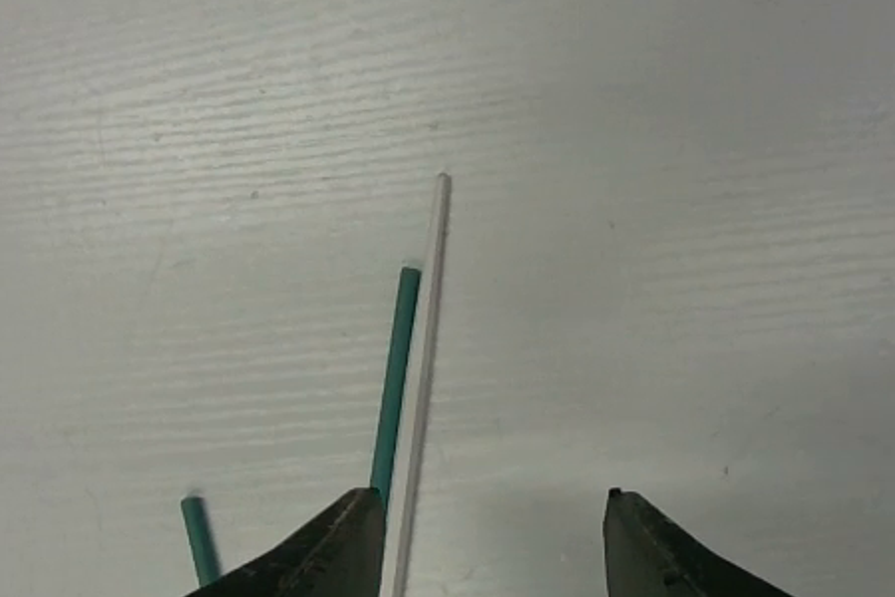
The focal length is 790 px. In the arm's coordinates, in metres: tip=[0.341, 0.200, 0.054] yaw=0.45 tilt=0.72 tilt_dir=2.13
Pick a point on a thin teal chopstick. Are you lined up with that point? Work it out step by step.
Thin teal chopstick: at (410, 277)
Going straight down, the gripper lands at: (513, 452)
Gap right in the picture ≈ -0.026 m
Gap up in the picture ≈ 0.043 m
Picture right, in the arm's axes = (cos(yaw), sin(yaw)) = (cos(0.45), sin(0.45)) = (0.900, 0.435)
Picture up, in the arm's axes = (-sin(yaw), cos(yaw)) = (-0.435, 0.900)
Move = gap right · picture right + gap up · picture up = -0.026 · (0.900, 0.435) + 0.043 · (-0.435, 0.900) = (-0.042, 0.027) m
New position = tip + move = (0.341, 0.200) + (-0.042, 0.027) = (0.299, 0.227) m
Distance to move = √((-0.042)² + 0.027²) = 0.050 m
Lined up (within 0.02 m)? 0.050 ≥ 0.02, so no
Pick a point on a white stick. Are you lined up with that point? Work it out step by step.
White stick: at (420, 371)
Going straight down, the gripper lands at: (513, 452)
Gap right in the picture ≈ -0.024 m
Gap up in the picture ≈ 0.020 m
Picture right, in the arm's axes = (cos(yaw), sin(yaw)) = (cos(0.45), sin(0.45)) = (0.900, 0.435)
Picture up, in the arm's axes = (-sin(yaw), cos(yaw)) = (-0.435, 0.900)
Move = gap right · picture right + gap up · picture up = -0.024 · (0.900, 0.435) + 0.020 · (-0.435, 0.900) = (-0.030, 0.008) m
New position = tip + move = (0.341, 0.200) + (-0.030, 0.008) = (0.311, 0.208) m
Distance to move = √((-0.030)² + 0.008²) = 0.031 m
Lined up (within 0.02 m)? 0.031 ≥ 0.02, so no
